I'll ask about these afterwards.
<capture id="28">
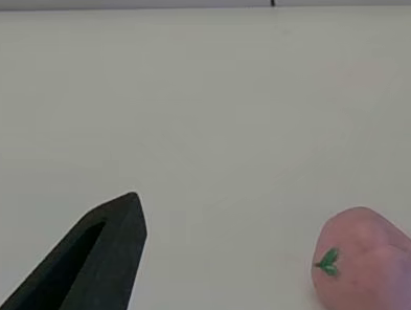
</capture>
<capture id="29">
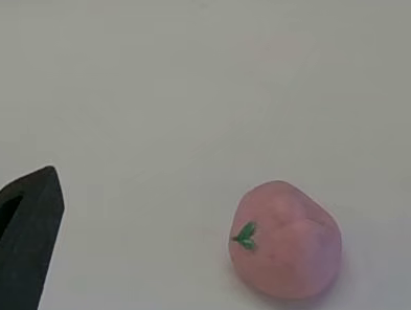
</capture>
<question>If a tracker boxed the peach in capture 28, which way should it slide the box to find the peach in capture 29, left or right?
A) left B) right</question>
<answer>A</answer>
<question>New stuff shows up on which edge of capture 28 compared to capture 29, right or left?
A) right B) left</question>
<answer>B</answer>
